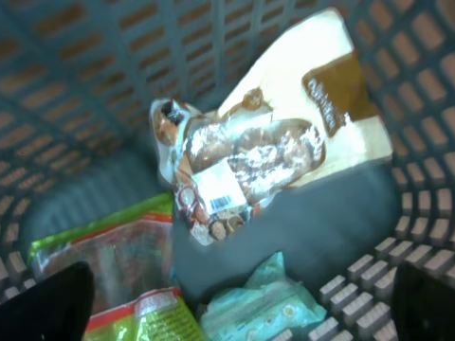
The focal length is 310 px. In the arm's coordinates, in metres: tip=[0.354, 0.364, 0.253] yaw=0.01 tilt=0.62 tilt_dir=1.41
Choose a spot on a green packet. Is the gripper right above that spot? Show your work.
Green packet: pixel (155, 318)
Going straight down, the gripper lands at: (211, 237)
Error right in the image ≈ -0.047 m
Error up in the image ≈ -0.065 m
Image right, in the arm's axes = (cos(yaw), sin(yaw)) = (cos(0.01), sin(0.01)) = (1.000, 0.010)
Image up, in the arm's axes = (-sin(yaw), cos(yaw)) = (-0.010, 1.000)
Move = error right × image right + error up × image up = -0.047 × (1.000, 0.010) + (-0.065) × (-0.010, 1.000) = (-0.046, -0.065) m
Target = tip + move = (0.354, 0.364) + (-0.046, -0.065) = (0.308, 0.299) m
Distance to move = √((-0.046)² + (-0.065)²) = 0.080 m
Lined up (within 0.02 m)? 0.080 ≥ 0.02, so no
